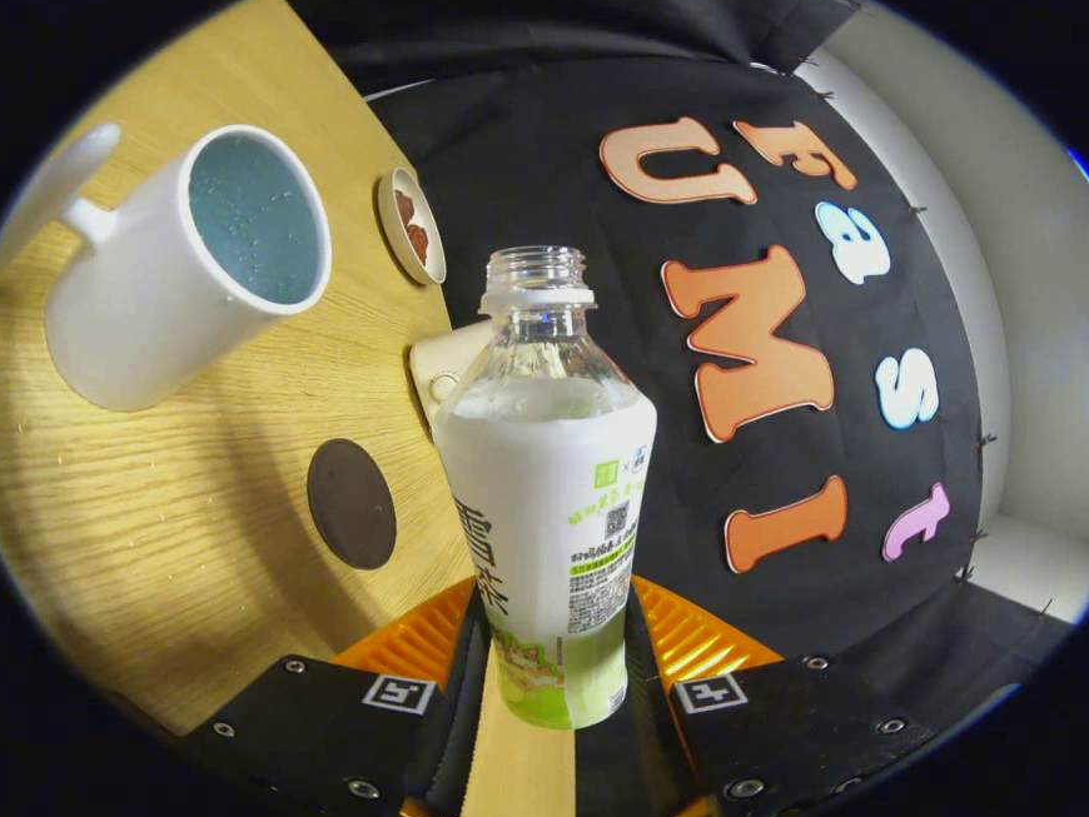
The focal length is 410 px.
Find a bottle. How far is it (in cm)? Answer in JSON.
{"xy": [548, 494], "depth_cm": 8.5}
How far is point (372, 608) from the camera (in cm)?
21.3
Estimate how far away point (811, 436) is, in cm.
55.7
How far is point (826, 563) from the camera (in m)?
0.564
